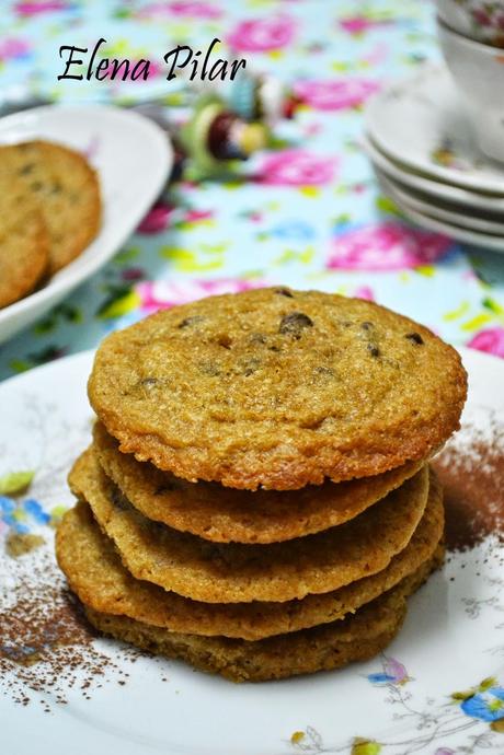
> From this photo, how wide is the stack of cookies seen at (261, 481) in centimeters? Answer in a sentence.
The width across the stack of cookies seen at (261, 481) works out to 8.0 cm.
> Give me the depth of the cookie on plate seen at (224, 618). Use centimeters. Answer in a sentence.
Seen from the camera, the cookie on plate seen at (224, 618) lies at a depth of 29.2 cm.
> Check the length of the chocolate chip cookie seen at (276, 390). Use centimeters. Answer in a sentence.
The overall length of the chocolate chip cookie seen at (276, 390) works out to 7.4 cm.
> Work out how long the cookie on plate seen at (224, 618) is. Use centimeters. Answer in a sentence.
The length of the cookie on plate seen at (224, 618) is about 7.3 cm.
